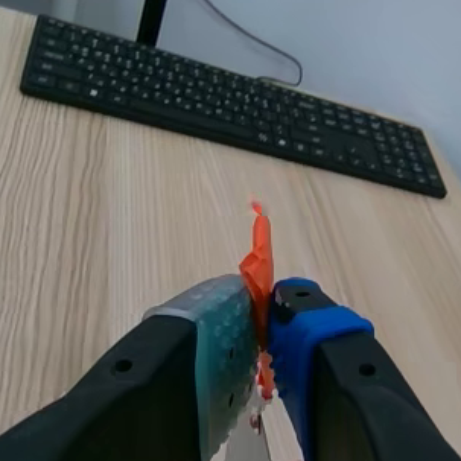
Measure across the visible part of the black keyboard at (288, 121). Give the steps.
Physical size ≈ 40.8 cm
Opposite edges: (28, 53), (432, 159)
Size in the image = √((432 − 28)² + (159 − 53)²) = 418 px
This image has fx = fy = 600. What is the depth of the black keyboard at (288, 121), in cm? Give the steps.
Distance = focal length × physical size / size in the image = 600 × 40.8 / 418 = 58.6 cm
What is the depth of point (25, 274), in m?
0.351
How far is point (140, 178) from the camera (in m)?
0.458
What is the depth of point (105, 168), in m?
0.450
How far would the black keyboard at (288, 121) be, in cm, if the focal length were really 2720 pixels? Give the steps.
Distance = focal length × physical size / size in the image = 2720 × 40.8 / 418 = 265.5 cm
